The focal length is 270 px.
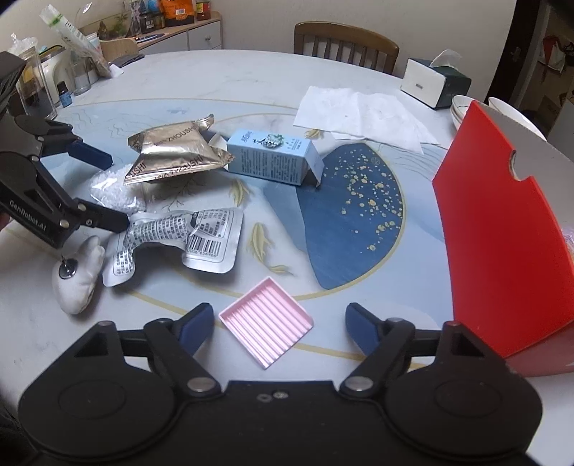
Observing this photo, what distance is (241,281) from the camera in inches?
7.09

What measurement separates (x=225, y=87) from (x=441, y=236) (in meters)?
0.38

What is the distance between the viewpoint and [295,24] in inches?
33.68

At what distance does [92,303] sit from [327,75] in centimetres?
50.3

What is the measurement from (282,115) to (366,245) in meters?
0.21

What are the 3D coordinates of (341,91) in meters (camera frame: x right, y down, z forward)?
(0.095, -0.244, 0.366)

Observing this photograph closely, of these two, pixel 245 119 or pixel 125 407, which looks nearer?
pixel 125 407

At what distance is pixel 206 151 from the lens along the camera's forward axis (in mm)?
214

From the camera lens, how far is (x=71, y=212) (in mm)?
142

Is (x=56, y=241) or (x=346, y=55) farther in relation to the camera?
(x=346, y=55)

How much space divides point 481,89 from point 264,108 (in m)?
1.22

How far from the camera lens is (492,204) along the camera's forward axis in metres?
0.14

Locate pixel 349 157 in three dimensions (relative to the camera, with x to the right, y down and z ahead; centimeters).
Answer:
(7.3, -9.4, 27.0)

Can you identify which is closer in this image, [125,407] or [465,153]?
[125,407]

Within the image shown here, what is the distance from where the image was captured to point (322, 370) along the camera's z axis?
0.15 m

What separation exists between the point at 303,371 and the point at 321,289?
0.189 ft

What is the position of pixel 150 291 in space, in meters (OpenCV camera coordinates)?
(-0.092, 0.033, 0.171)

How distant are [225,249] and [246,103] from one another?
0.26 metres

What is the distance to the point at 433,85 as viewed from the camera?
0.36m

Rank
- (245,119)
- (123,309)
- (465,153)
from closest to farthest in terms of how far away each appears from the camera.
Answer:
(123,309) < (465,153) < (245,119)

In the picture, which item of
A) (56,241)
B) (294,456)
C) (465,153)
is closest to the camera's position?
(294,456)

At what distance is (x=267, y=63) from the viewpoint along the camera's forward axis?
45.5 centimetres

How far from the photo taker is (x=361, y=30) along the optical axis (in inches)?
31.46
